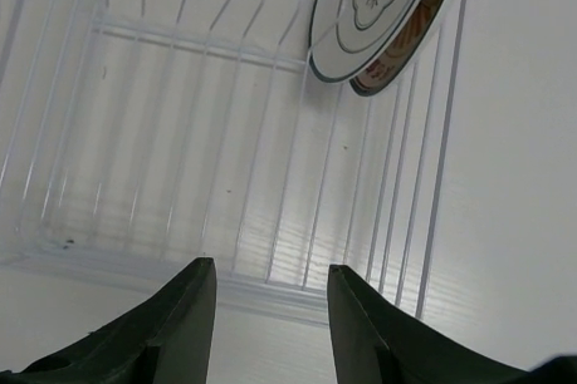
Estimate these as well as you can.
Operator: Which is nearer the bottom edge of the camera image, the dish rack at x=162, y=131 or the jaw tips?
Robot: the jaw tips
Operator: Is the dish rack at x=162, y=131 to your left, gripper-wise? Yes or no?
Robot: yes
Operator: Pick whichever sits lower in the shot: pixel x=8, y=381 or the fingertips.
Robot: pixel x=8, y=381
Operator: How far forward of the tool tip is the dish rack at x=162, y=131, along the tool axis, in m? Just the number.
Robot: 0.254
